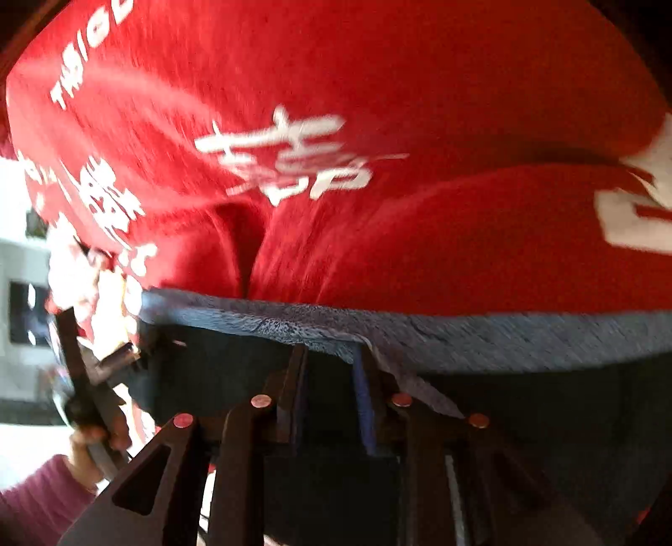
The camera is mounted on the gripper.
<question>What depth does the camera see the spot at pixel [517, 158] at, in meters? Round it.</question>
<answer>0.11</answer>
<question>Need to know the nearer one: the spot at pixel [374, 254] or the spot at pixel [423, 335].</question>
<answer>spot at pixel [423, 335]</answer>
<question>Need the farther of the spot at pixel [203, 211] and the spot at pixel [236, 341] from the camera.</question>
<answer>spot at pixel [203, 211]</answer>
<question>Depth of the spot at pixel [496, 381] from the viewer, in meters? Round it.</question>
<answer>0.10</answer>
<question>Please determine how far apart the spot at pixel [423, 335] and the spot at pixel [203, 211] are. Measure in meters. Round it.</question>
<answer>0.29</answer>
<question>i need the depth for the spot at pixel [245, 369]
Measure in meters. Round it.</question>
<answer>0.20</answer>
